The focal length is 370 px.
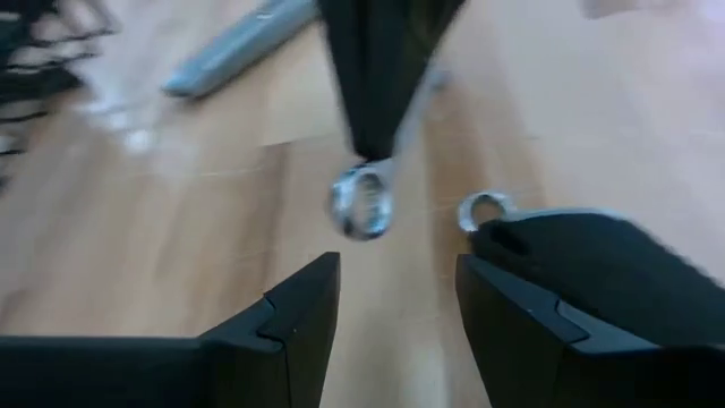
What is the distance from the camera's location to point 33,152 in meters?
0.256

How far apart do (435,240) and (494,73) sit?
9.7 cm

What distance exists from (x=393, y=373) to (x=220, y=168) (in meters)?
0.138

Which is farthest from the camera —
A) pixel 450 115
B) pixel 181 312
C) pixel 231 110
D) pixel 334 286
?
pixel 231 110

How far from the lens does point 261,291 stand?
14.8cm

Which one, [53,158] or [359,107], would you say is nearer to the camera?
[359,107]

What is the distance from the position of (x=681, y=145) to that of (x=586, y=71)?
0.174 feet

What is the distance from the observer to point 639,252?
0.331 feet

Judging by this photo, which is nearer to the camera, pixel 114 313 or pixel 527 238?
pixel 527 238

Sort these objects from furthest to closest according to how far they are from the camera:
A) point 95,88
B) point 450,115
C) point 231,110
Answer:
point 95,88 > point 231,110 > point 450,115

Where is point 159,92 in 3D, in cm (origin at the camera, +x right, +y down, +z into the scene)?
(-14.6, -8.1, 25.8)

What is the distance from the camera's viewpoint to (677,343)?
88mm

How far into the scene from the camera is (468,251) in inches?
5.32

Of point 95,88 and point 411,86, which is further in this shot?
point 95,88

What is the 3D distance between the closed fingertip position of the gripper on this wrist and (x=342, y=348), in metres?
0.040

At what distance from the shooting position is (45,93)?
0.291 meters

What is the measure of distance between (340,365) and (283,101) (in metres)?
0.151

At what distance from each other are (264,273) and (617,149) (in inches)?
5.89

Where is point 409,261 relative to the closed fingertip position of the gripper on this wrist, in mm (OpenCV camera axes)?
(6, 1, 30)

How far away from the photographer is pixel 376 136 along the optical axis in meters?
0.107

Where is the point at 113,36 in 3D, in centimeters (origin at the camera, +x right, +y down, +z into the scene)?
(-23.2, -15.7, 33.3)

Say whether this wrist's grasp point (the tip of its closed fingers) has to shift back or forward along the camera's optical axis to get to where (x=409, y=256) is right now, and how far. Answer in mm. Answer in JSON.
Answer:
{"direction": "forward", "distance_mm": 30}

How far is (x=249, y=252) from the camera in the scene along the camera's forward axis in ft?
0.529

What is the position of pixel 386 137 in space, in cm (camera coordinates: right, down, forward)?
(0.6, -2.0, 10.8)

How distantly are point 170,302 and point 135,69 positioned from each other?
0.718ft

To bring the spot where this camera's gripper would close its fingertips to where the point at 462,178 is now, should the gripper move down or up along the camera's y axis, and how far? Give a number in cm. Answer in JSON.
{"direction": "up", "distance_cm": 3.1}

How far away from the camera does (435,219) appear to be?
0.146 metres
